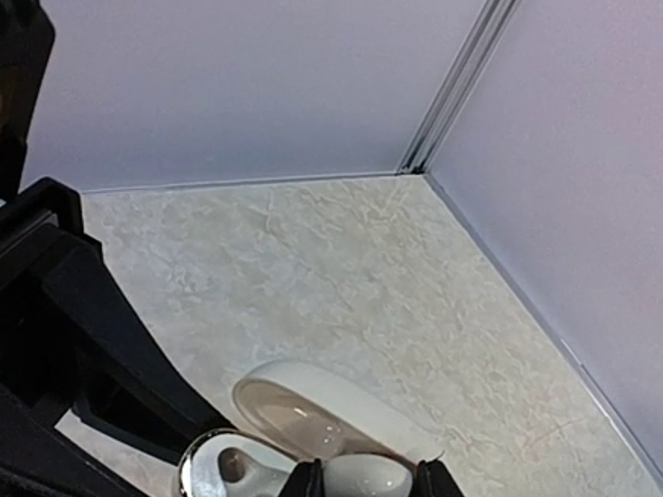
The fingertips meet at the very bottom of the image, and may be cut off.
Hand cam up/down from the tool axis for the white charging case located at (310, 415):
up
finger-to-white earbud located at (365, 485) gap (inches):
0.5
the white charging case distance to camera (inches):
3.8
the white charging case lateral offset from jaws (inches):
0.4 left
